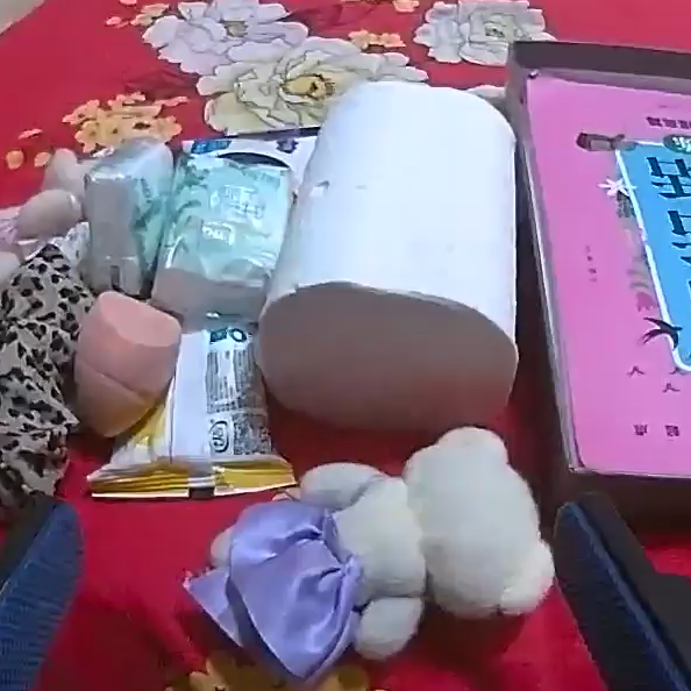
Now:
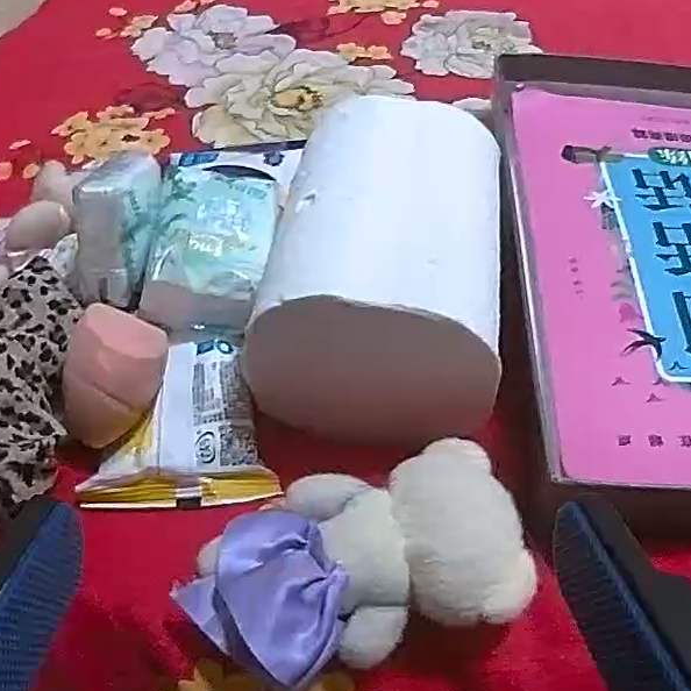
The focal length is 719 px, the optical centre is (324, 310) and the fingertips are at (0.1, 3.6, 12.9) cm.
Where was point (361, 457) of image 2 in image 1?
[377, 446]
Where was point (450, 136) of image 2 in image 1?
[466, 122]
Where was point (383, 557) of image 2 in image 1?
[398, 548]
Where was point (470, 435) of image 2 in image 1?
[487, 424]
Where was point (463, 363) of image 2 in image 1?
[480, 351]
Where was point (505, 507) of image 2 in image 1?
[522, 498]
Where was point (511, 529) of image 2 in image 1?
[527, 520]
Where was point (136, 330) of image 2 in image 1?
[149, 319]
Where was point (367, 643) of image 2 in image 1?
[382, 635]
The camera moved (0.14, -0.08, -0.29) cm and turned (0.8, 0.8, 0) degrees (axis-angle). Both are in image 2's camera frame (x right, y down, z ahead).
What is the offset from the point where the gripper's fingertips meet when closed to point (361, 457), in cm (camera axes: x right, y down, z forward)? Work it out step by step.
Match in image 1: (377, 446)
Lens distortion: small
Without the rotation = (377, 446) rotated by (-0.8, -0.8, 0) degrees = (367, 456)
Shift in x = 367 - 361 = 6 px, too small to triangulate
Depth ≈ 26.5 cm
Right of the camera = (x - centre x) × depth / focal length = (361 - 324) × 26.5 / 719 = 1.4 cm
Down from the camera = (y - centre y) × depth / focal length = (457 - 310) × 26.5 / 719 = 5.4 cm
From the fingertips = (right, down, depth) - fingertips = (1.4, 5.4, 26.5) - (0.1, 3.6, 12.9) = (1.3, 1.8, 13.6) cm
Between the fingers? no
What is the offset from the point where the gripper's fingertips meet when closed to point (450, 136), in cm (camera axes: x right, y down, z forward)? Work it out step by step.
Match in image 1: (466, 122)
Lens distortion: small
Without the rotation = (466, 122) rotated by (-0.8, -0.8, 0) degrees = (455, 133)
Shift in x = 455 - 450 = 5 px, too small to triangulate
Depth ≈ 28.7 cm
Right of the camera ≈ 5.2 cm
Down from the camera ≈ -7.2 cm
From the fingertips = (right, down, depth) - fingertips = (5.2, -7.2, 28.7) - (0.1, 3.6, 12.9) = (5.1, -10.8, 15.8) cm
Between the fingers? no
